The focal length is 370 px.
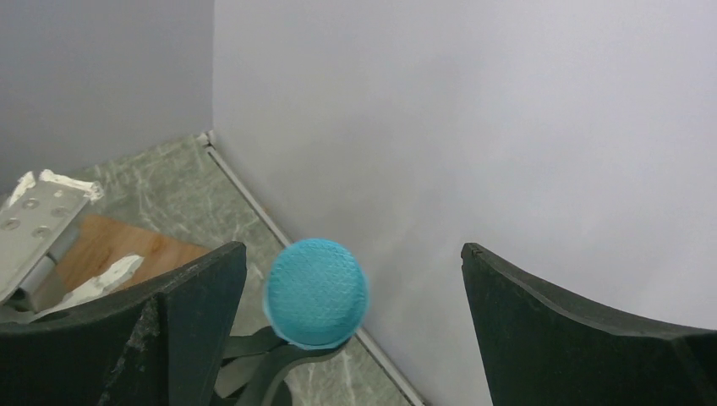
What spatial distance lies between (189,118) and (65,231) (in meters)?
0.43

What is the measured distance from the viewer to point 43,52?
43.1cm

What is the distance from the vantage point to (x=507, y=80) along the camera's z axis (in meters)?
0.30

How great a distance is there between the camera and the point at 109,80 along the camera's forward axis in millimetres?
508

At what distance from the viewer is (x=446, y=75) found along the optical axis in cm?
33.2

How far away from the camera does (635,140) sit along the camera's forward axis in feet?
0.84

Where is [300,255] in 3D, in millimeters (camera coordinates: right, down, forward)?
(-27, 23, 155)

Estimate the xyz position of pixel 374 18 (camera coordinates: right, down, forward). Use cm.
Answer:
(0.9, -18.0, 35.8)

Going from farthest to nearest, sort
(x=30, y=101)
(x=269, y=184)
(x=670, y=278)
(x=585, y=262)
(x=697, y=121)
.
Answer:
(x=269, y=184) → (x=30, y=101) → (x=585, y=262) → (x=670, y=278) → (x=697, y=121)

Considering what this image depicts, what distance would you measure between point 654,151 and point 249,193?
59.0 centimetres

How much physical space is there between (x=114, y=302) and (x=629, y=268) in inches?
13.55

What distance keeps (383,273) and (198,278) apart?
0.43 meters

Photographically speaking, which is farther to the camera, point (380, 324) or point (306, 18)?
point (380, 324)

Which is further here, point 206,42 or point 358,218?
point 206,42

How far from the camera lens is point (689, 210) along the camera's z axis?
9.87 inches

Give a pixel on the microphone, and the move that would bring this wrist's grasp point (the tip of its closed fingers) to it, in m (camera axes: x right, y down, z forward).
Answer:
[317,292], offset (-0.014, 0.018, -0.001)

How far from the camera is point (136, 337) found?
79 mm

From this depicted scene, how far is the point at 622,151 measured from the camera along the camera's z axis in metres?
0.26
